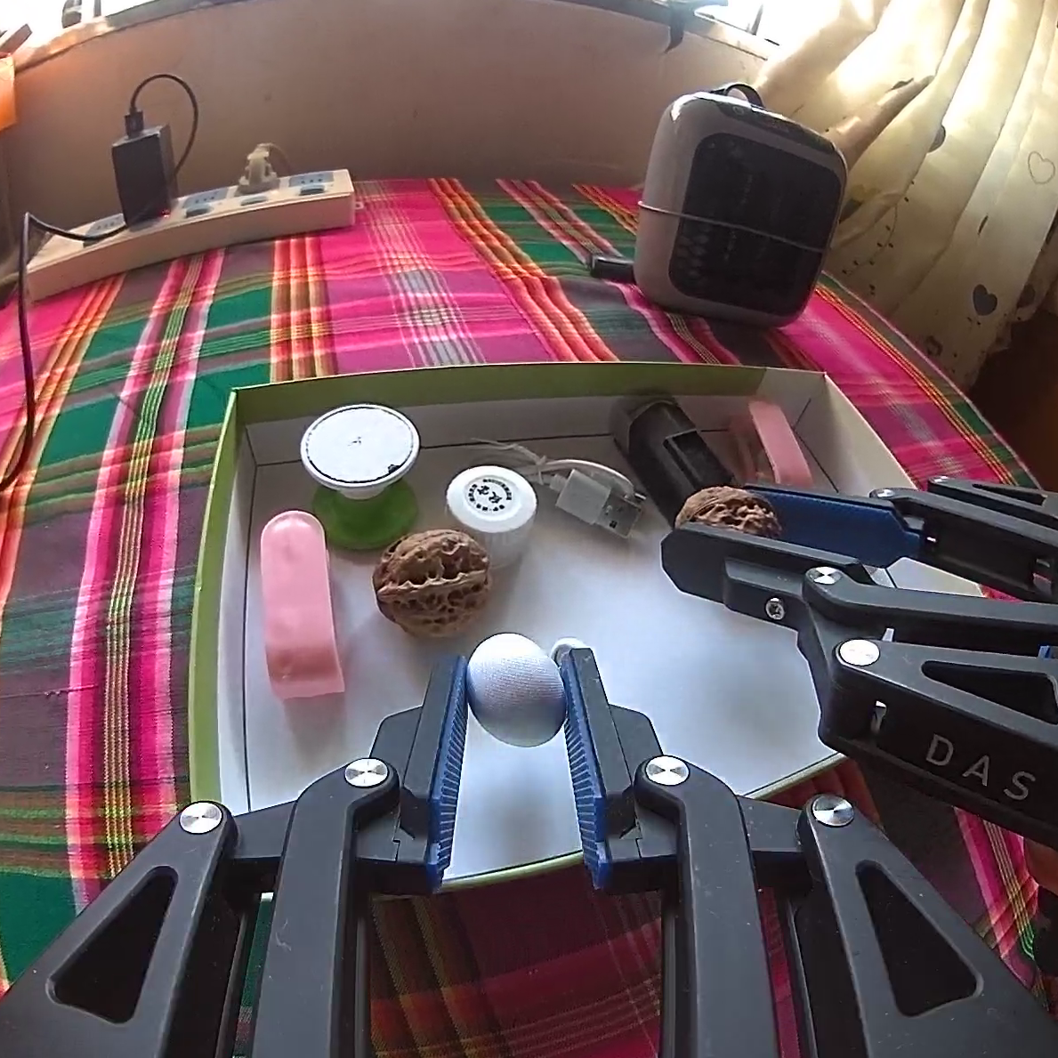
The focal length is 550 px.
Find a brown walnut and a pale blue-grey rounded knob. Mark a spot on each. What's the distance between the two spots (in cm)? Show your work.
Brown walnut: at (730, 511), depth ≈ 13.8 cm
Pale blue-grey rounded knob: at (516, 706), depth ≈ 10.7 cm
Offset in the image plane ≈ 7.0 cm
Depth offset = 13.8 − 10.7 = 3.1 cm
Straight-line distance = √(offset in the image plane² + depth offset²) = √(7.0² + 3.1²) = 7.7 cm
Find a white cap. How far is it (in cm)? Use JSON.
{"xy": [492, 501], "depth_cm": 16.0}
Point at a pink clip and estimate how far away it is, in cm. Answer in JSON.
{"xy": [302, 607], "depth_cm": 12.5}
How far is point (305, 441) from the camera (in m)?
0.15
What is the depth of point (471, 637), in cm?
15.2
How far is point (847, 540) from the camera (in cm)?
13.4
